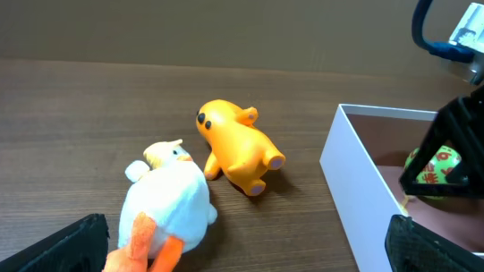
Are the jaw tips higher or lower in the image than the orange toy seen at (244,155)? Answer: Lower.
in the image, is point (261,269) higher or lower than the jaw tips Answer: Lower.
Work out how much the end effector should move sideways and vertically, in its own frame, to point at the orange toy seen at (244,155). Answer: 0.4 centimetres left, 9.0 centimetres down.
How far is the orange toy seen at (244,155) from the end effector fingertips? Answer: 21.1 centimetres.
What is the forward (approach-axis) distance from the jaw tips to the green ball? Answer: 20.3 centimetres.
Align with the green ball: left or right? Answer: Right.
